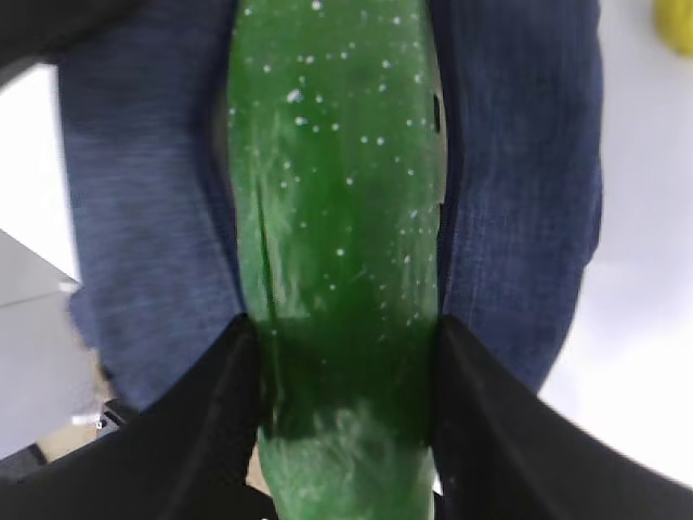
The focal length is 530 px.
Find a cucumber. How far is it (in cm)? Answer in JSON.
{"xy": [338, 168], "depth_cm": 9.7}
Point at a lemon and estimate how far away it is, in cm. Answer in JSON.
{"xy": [667, 27], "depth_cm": 26.2}
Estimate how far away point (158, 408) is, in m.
0.080
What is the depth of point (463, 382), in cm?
8.9
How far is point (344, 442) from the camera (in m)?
0.107
